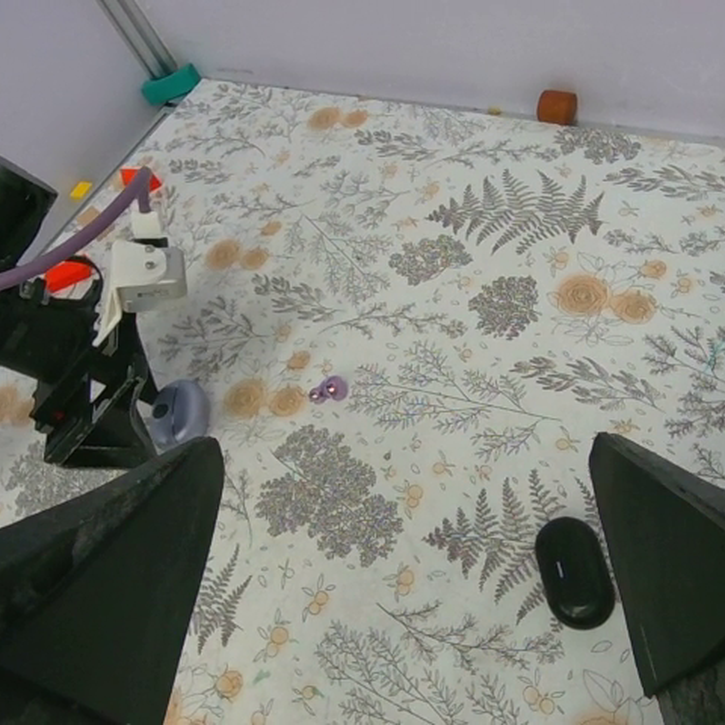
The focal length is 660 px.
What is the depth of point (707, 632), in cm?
9.2
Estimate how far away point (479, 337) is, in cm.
51.8
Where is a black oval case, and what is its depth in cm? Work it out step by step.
Position in the image: (570, 562)
Edge pixels: (557, 518), (590, 627)
Size in pixels = √((590 - 557)² + (627 - 518)²) = 114 px
Physical size ≈ 6.4 cm
Distance = focal length × physical size / size in pixels = 660 × 6.4 / 114 = 37.1 cm
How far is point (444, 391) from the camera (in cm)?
50.0
